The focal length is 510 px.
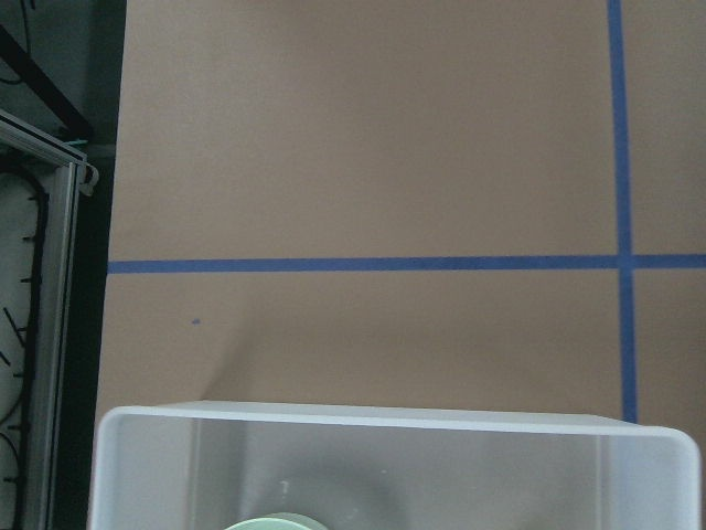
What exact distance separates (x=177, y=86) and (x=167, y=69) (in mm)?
19

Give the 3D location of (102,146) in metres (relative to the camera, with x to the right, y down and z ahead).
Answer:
(-0.664, -0.321, 1.354)

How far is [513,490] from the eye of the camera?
353 millimetres

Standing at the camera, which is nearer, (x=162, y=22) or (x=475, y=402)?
(x=475, y=402)

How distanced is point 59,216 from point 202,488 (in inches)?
42.07

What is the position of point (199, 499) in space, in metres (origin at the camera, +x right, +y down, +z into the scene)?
(-0.114, 0.172, 0.380)

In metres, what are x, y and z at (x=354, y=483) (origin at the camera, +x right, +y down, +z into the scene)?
(0.001, 0.154, 0.367)

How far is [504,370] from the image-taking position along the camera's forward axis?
36.4cm

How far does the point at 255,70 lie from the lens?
0.42 m

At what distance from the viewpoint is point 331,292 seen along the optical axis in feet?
1.27

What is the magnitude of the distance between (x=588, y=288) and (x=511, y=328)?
2.40 inches

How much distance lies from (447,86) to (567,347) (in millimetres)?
213

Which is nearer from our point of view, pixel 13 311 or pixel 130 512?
pixel 130 512

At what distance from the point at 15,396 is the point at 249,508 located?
105.6 centimetres

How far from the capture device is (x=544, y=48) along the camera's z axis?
0.39 metres

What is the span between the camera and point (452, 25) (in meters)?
0.40

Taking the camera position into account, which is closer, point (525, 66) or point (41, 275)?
point (525, 66)

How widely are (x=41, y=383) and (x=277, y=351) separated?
1.05 metres

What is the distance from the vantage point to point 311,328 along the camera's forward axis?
1.264ft

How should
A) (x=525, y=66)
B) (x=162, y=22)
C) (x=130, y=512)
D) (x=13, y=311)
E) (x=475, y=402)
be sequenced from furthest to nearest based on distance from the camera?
1. (x=13, y=311)
2. (x=162, y=22)
3. (x=525, y=66)
4. (x=475, y=402)
5. (x=130, y=512)

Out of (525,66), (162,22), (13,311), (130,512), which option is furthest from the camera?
(13,311)

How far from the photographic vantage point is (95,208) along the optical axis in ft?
4.32

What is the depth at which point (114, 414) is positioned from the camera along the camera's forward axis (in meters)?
0.29
